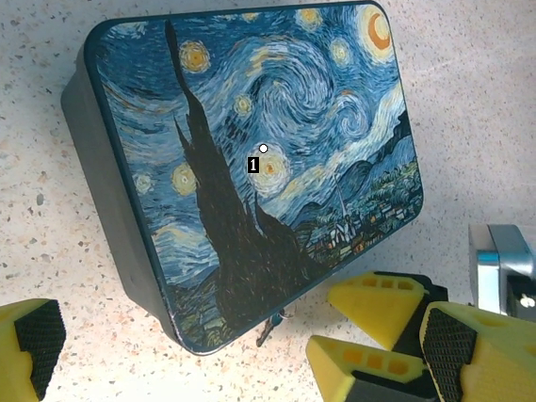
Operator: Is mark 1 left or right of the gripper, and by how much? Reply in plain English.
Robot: The lateral move that lines the hand up with mark 1 is 0.4 inches right.
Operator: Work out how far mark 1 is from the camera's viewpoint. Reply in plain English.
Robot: In camera coordinates, mark 1 has a depth of 6.2 inches.
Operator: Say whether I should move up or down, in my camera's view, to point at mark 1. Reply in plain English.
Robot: In the wrist camera frame, the gripper points at mark 1 by going up.
